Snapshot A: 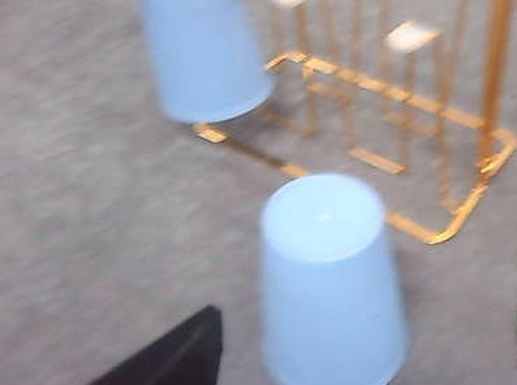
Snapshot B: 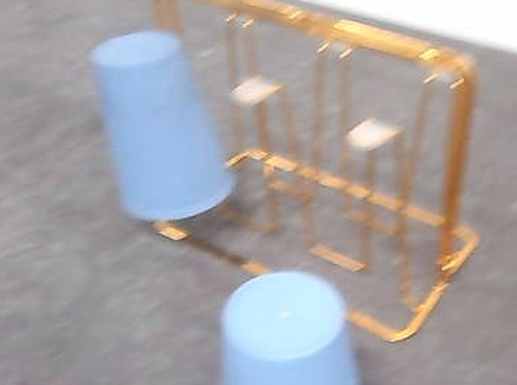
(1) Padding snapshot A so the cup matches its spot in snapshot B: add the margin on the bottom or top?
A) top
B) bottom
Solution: A
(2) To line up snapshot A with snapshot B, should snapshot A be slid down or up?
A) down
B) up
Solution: A
